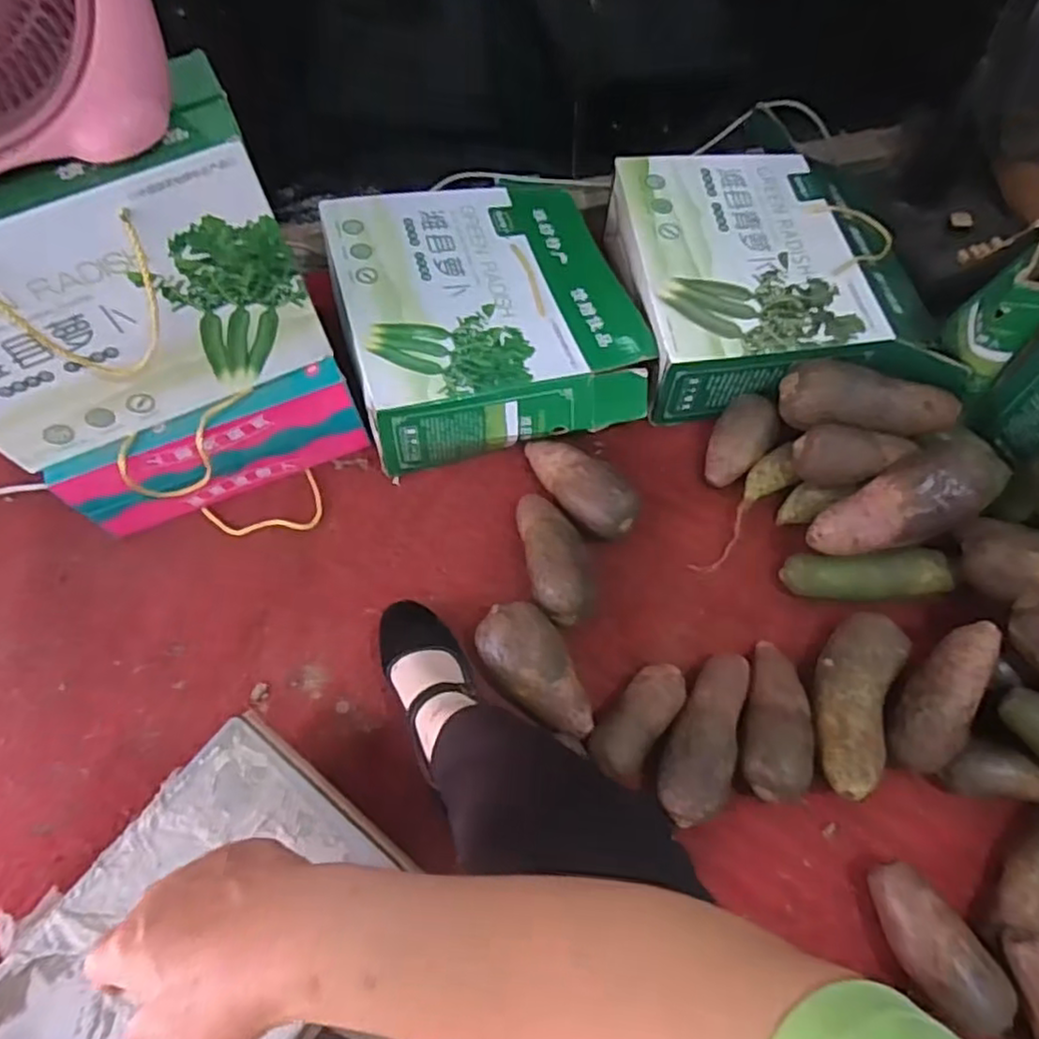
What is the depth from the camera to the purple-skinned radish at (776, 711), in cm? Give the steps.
Edges: (769, 642), (768, 801)
True span across the line of sight ≈ 16.5 cm
Apparent span = √((769 - 768)² + (801 - 642)²) = 159 px
Focal length ≈ 680 px
Distance from the camera = focal length · true span / apparent span = 680 · 16.5 / 159 = 70.6 cm
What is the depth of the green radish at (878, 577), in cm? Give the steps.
Edges: (780, 580), (954, 572)
True span across the line of sight ≈ 19.7 cm
Apparent span = √((954 - 780)² + (580 - 572)²) = 174 px
Distance from the camera = focal length · true span / apparent span = 680 · 19.7 / 174 = 77.0 cm
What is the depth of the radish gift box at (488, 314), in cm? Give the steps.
Edges: (360, 395), (649, 329)
True span across the line of sight ≈ 38.7 cm
Apparent span = √((649 - 360)² + (395 - 329)²) = 296 px
Distance from the camera = focal length · true span / apparent span = 680 · 38.7 / 296 = 88.9 cm
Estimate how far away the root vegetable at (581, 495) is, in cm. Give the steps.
Edges: (535, 441), (627, 533)
True span across the line of sight ≈ 15.8 cm
Apparent span = √((627 - 535)² + (533 - 441)²) = 130 px
Distance from the camera = focal length · true span / apparent span = 680 · 15.8 / 130 = 82.6 cm
